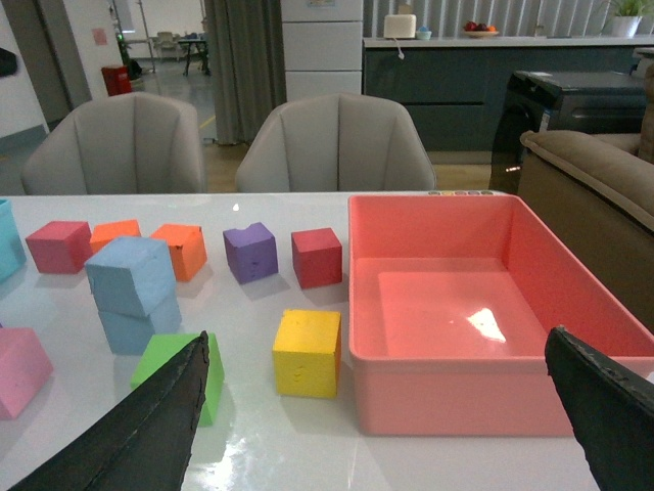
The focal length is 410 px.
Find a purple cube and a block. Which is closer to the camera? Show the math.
Purple cube: pixel (250, 248), depth ≈ 56.1 cm
Block: pixel (308, 342), depth ≈ 38.5 cm
Compare the depths: 38.5 < 56.1
Answer: block
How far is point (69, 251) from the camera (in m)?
0.597
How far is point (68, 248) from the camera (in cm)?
59.4
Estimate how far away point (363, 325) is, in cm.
50.2
